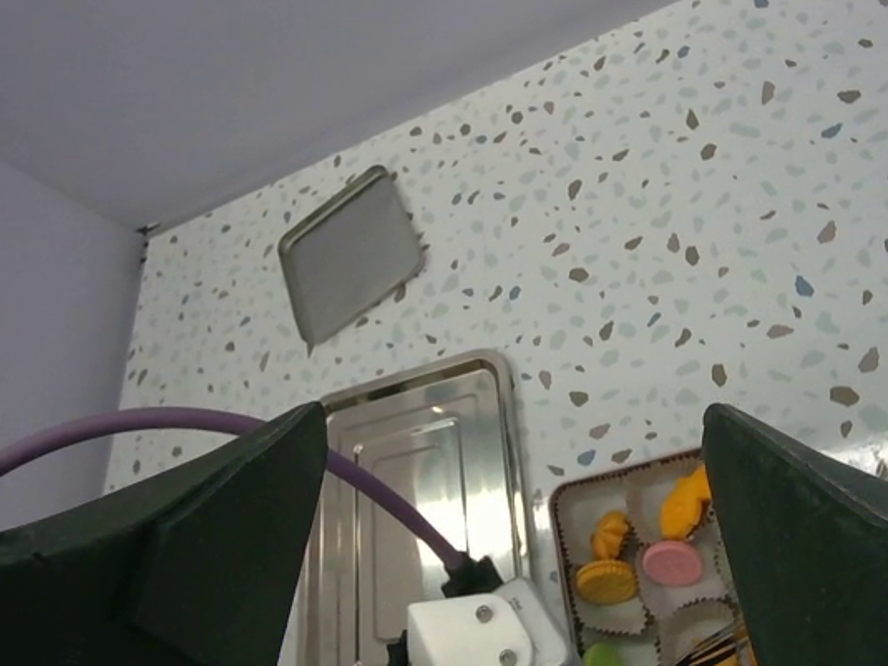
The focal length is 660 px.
[INFO] the orange cookie near (x=608, y=580) depth value (cm): 50
[INFO] the thin metal utensil near (x=714, y=648) distance from fingertips (cm): 40
[INFO] the orange cookie near (x=608, y=580) offset left or right (cm): right: 7
